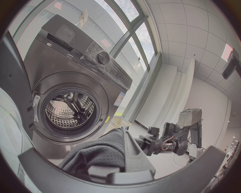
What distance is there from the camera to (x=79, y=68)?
8.72 inches

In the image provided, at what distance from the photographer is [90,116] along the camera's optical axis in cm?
44.0

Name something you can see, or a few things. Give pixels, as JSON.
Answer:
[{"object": "cloth", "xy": [100, 152]}]

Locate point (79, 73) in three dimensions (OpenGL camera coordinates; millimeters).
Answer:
(-167, 91, -234)

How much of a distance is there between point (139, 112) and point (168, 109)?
3.779 feet

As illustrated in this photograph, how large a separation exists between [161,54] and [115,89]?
283.3 cm

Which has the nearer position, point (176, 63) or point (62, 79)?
point (62, 79)

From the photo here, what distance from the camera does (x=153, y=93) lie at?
7.708 ft

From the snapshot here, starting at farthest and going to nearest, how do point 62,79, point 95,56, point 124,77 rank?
point 124,77, point 95,56, point 62,79

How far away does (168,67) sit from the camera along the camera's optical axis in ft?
7.367

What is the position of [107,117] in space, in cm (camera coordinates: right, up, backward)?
(-9.3, -15.4, -45.1)

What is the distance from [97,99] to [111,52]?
1022 millimetres

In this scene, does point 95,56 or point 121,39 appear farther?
point 121,39

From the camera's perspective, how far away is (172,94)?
2108 millimetres

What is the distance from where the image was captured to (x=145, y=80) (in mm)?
1985

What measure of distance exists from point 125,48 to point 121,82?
46.55 inches

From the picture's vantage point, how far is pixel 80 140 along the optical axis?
0.360m

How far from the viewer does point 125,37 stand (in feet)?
3.163
